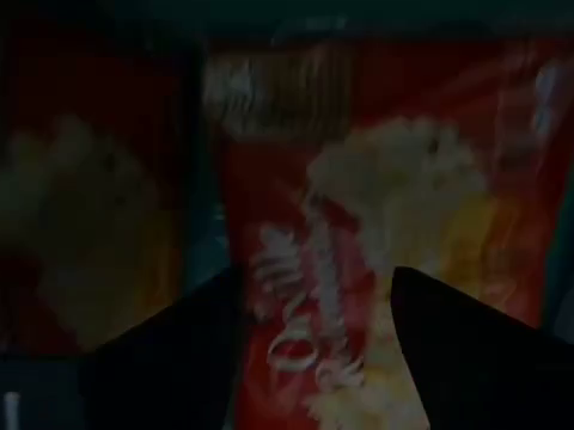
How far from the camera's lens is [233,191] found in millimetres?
110

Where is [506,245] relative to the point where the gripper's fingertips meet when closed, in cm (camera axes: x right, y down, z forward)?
(5.2, -1.1, 0.0)

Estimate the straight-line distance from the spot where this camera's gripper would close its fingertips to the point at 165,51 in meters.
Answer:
0.081

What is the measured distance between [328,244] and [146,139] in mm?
60

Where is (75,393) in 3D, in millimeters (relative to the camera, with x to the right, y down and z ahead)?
(-19, 16, 35)

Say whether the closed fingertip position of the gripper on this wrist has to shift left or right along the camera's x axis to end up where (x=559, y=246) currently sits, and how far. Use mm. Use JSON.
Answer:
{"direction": "right", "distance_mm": 76}

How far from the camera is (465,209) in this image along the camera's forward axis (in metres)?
0.107

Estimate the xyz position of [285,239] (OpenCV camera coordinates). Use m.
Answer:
(-0.001, 0.007, 0.111)

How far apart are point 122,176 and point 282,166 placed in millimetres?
44

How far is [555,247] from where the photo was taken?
0.398 ft

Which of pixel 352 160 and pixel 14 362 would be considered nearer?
pixel 14 362

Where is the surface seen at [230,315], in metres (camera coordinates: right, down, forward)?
(-0.012, 0.022, 0.083)

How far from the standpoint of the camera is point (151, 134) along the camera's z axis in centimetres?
11.1

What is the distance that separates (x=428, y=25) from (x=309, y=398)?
0.114m

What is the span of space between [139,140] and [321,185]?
0.052 m

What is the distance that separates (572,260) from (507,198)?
40mm

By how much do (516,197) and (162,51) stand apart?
0.355 ft

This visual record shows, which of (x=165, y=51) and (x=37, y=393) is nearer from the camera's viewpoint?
(x=37, y=393)

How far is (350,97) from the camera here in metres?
0.102

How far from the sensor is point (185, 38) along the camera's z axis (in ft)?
0.362

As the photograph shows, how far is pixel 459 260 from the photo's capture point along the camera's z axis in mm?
111

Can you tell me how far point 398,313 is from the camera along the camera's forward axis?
102 millimetres

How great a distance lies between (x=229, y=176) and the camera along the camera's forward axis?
4.28 inches
